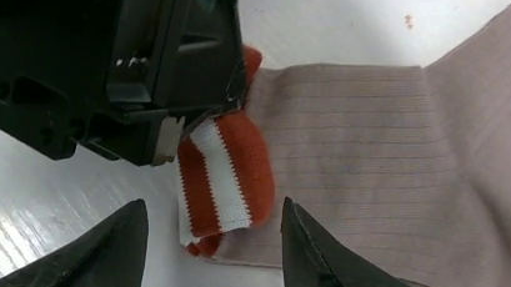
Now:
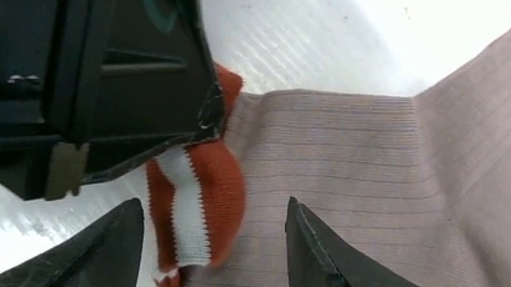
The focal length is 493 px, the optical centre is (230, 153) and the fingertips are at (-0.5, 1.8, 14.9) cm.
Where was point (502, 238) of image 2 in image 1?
[508, 192]
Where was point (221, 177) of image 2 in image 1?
[247, 146]
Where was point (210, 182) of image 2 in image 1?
[237, 150]
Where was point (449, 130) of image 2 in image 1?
[457, 96]
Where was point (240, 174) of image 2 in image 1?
[263, 142]
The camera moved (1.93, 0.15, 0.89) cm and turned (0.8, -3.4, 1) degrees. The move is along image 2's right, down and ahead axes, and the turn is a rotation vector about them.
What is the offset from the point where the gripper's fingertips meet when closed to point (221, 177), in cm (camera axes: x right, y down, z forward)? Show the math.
In image 1: (247, 146)
Lens distortion: small
Corrected for the turn = (247, 146) rotated by (-0.8, 3.4, -1) degrees = (276, 152)
Disparity in x = 276 - 221 = 55 px
Pixels from centre = 276 - 230 = 46 px
Depth = (focal length * move right - pixels from centre * move ahead) / disparity = (493 * 1.93 - 46 * 0.89) / 55 = (951.49 - 40.94) / 55 = 910.55 / 55 = 16.6 cm
Right of the camera = (x - centre x) * depth / focal length = (221 - 230) * 16.6 / 493 = -0.3 cm
Down from the camera = (y - centre y) * depth / focal length = (177 - 153) * 16.6 / 493 = 0.8 cm
From the fingertips = (right, down, depth) - fingertips = (-0.3, 0.8, 16.6) - (-0.5, 1.8, 14.9) = (0.2, -1.0, 1.7) cm
If I closed now, would that point be between the fingertips? no
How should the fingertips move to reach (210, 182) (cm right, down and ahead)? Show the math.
In image 1: (237, 150)
Lens distortion: small
Corrected for the turn = (237, 150) rotated by (-0.8, 3.4, -1) degrees = (266, 157)
Disparity in x = 266 - 210 = 56 px
Pixels from centre = 266 - 230 = 36 px
Depth = (focal length * move right - pixels from centre * move ahead) / disparity = (493 * 1.93 - 36 * 0.89) / 56 = (951.49 - 32.04) / 56 = 919.45 / 56 = 16.4 cm
Right of the camera = (x - centre x) * depth / focal length = (210 - 230) * 16.4 / 493 = -0.7 cm
Down from the camera = (y - centre y) * depth / focal length = (182 - 153) * 16.4 / 493 = 1.0 cm
From the fingertips = (right, down, depth) - fingertips = (-0.7, 1.0, 16.4) - (-0.5, 1.8, 14.9) = (-0.2, -0.8, 1.5) cm
If I closed now, would that point be between the fingertips? no
